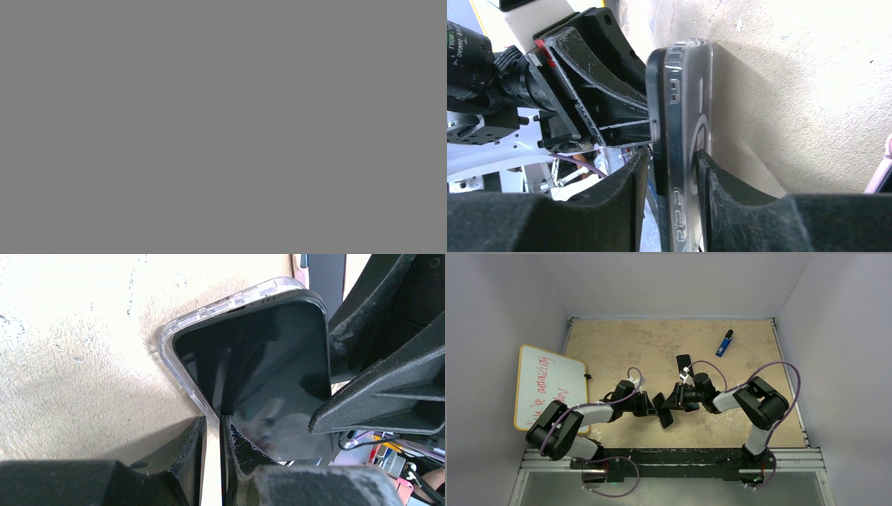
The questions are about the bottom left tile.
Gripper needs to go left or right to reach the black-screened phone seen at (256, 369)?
right
